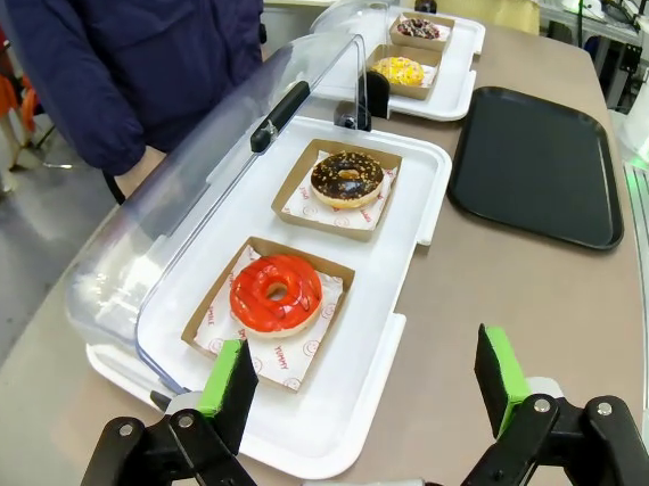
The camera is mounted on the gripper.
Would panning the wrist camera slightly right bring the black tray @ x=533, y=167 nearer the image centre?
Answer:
Yes.
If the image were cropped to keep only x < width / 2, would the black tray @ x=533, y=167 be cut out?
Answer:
Yes.
